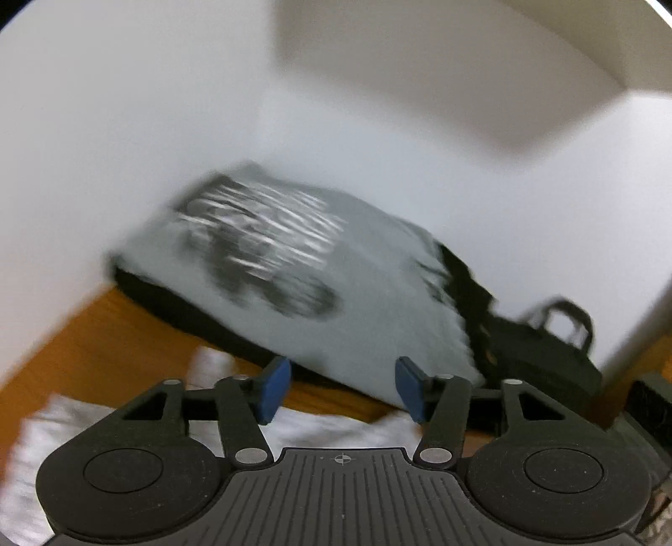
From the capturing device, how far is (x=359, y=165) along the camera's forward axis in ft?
1.490

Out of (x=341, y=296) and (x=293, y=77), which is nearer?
(x=341, y=296)

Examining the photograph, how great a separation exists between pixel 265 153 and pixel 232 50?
209 millimetres

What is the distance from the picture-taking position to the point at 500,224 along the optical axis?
45.0 centimetres

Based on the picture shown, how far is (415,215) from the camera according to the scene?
0.478 metres

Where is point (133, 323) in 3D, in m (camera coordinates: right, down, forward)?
(-0.175, 0.036, 0.217)

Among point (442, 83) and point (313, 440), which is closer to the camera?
point (313, 440)

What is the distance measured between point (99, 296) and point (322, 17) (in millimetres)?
456

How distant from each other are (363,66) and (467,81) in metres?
0.150

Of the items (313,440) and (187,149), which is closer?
(313,440)

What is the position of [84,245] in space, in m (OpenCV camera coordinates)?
(-0.218, -0.029, 0.196)

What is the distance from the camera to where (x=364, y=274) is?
11.70 inches

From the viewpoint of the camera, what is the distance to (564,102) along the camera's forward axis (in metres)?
0.323

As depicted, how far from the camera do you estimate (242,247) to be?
0.277 metres

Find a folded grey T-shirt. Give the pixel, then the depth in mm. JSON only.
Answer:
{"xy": [336, 269], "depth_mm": 291}

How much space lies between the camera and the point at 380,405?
238 mm

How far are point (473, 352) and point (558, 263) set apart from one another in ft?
1.063

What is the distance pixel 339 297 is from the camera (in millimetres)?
268
